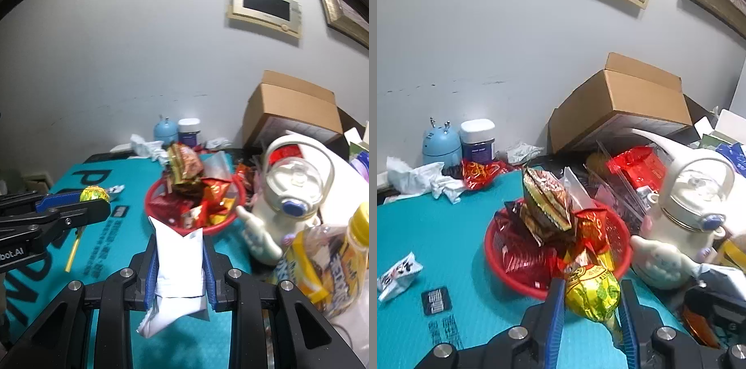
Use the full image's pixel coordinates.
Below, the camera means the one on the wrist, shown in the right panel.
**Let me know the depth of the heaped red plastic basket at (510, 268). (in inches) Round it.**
Approximately 10 in.

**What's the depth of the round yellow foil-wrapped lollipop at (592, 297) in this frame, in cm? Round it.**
Its depth is about 10 cm.

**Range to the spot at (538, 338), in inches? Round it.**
It's about 3 in away.

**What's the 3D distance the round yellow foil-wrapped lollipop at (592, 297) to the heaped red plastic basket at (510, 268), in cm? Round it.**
Roughly 17 cm.

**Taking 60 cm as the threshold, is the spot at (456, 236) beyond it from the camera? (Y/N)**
N

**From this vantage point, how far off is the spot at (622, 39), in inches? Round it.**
Its depth is about 22 in.

